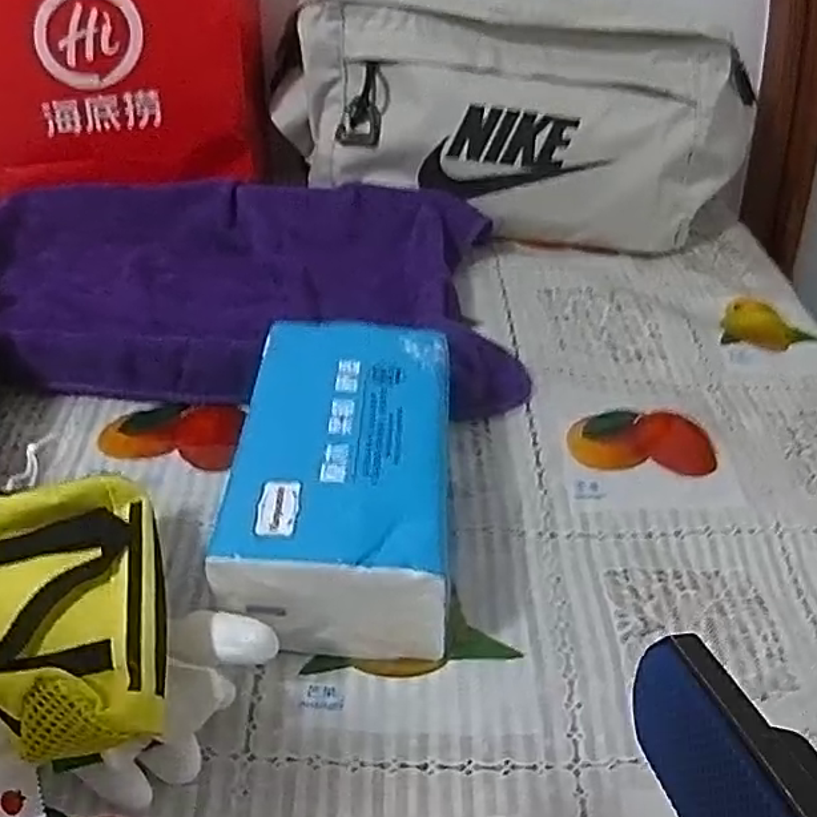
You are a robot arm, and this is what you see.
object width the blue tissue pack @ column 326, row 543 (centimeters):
8.6
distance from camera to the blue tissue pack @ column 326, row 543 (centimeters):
29.2
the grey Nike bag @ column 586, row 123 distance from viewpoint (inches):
21.0
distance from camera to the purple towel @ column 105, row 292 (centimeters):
54.6
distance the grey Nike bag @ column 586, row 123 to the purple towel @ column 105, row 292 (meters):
0.358
